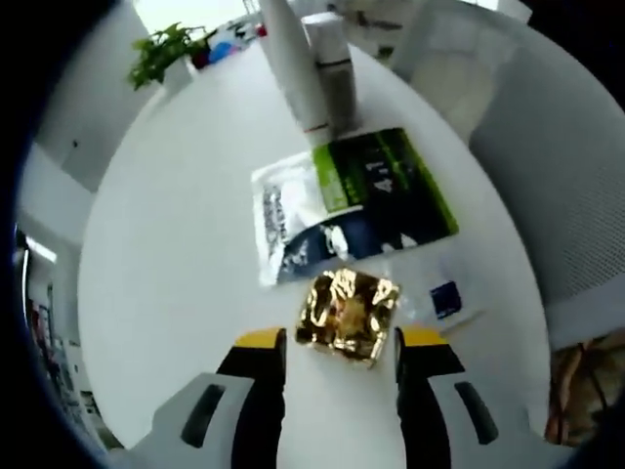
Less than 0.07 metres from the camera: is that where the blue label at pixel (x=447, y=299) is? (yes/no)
no
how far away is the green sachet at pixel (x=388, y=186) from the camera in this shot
0.16 metres
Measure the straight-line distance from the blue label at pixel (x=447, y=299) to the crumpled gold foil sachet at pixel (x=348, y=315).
0.07 metres
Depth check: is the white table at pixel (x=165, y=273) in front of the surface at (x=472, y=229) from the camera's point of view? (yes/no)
no
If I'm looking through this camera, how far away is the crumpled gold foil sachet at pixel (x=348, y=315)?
0.14 metres
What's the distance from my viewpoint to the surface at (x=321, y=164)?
0.18 metres
